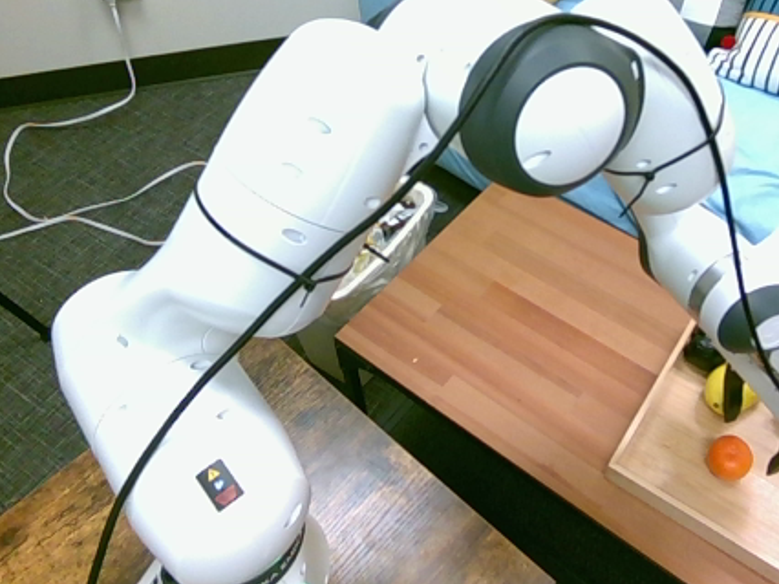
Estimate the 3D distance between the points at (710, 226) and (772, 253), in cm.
7.3
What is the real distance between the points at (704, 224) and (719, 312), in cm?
10.2
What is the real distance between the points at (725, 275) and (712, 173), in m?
0.203
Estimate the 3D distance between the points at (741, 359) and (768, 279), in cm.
22.7
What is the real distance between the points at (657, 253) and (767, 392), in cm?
22.8
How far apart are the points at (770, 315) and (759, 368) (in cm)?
19.6
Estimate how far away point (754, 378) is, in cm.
84.0
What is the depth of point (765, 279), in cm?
67.0
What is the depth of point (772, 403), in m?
0.813
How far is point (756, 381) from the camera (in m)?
0.838
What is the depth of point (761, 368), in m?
0.824
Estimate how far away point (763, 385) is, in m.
0.825
